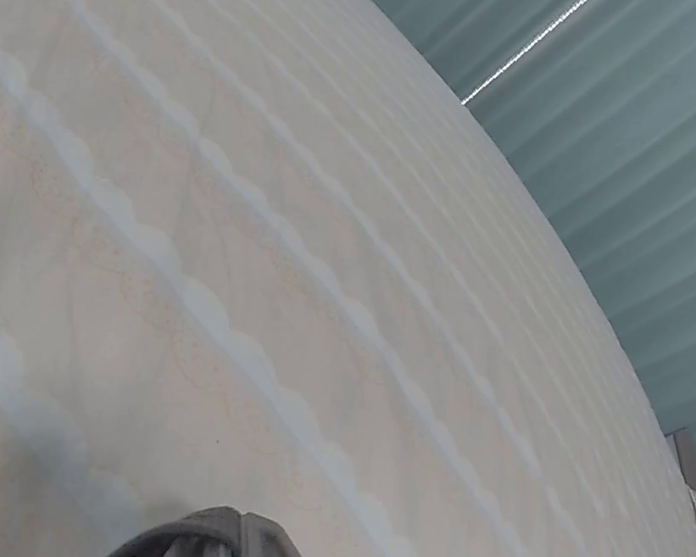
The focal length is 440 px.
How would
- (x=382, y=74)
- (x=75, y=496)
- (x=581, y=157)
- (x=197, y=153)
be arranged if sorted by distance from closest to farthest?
1. (x=75, y=496)
2. (x=197, y=153)
3. (x=382, y=74)
4. (x=581, y=157)

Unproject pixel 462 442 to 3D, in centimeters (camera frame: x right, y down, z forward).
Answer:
(7.1, 9.6, 25.6)

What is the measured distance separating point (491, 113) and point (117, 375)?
1.325 metres

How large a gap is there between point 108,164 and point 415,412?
7.69 inches

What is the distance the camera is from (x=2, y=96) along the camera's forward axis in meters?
0.138

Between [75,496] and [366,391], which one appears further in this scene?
[366,391]

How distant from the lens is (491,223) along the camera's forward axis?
554 millimetres

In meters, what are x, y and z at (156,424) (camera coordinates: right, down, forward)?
(-0.059, 0.047, 0.126)

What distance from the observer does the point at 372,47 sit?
0.640m

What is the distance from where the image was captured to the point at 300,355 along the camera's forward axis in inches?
7.49

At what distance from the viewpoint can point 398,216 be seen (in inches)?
13.48

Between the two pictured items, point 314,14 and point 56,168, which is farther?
point 314,14

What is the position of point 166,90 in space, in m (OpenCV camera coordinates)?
(-0.096, -0.106, 0.218)

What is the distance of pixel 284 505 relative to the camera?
0.480 feet

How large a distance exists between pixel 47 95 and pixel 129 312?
0.363ft

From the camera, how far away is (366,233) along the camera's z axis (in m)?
0.291

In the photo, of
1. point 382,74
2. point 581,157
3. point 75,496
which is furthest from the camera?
point 581,157

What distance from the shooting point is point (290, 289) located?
0.207 meters

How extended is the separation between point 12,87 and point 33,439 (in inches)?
5.87

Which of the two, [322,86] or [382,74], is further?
[382,74]

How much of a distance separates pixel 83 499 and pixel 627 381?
39.81 inches

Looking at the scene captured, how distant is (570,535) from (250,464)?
317 millimetres

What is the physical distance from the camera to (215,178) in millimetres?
209
